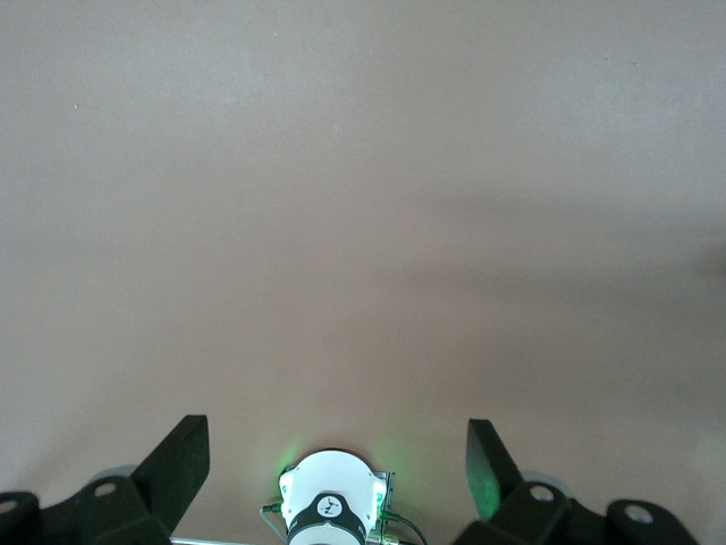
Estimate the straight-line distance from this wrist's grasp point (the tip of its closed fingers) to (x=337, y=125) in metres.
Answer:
0.504

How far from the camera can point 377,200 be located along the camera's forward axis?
62.3cm

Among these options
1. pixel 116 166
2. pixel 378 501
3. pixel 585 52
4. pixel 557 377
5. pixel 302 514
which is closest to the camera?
pixel 585 52

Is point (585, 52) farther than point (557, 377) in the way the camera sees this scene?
No

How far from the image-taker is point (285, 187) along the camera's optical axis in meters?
0.619

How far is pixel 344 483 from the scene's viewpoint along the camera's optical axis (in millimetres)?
728

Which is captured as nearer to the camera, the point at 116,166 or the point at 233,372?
the point at 116,166

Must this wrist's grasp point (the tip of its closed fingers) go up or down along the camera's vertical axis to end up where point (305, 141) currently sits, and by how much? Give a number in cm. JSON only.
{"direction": "up", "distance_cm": 24.7}

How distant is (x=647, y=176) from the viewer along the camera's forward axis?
60.7 cm

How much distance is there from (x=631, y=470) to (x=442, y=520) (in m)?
0.346

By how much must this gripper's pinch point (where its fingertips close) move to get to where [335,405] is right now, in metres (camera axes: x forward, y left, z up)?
(0.570, 0.042, -0.152)

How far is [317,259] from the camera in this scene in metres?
0.652

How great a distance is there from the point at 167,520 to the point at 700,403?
2.852 ft

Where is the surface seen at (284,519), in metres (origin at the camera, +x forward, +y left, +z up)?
(0.720, 0.136, -0.399)

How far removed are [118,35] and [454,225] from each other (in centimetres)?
50.8

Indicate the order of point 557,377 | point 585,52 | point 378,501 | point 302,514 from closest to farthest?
point 585,52 → point 302,514 → point 557,377 → point 378,501

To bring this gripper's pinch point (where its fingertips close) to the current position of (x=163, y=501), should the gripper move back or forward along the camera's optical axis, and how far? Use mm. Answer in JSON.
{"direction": "back", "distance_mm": 47}

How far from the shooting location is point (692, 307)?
669 millimetres

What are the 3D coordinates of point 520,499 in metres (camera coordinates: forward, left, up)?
(0.104, -0.037, -0.053)

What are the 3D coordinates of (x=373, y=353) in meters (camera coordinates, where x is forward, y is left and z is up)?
(0.701, -0.012, -0.121)

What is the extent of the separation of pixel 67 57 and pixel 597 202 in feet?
2.431

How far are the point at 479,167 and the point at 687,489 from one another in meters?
0.701

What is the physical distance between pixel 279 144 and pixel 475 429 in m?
0.535

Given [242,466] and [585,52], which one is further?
[242,466]

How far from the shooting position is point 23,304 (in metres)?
0.682

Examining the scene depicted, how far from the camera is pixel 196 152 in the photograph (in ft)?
1.985

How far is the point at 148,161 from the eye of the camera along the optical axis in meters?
0.609
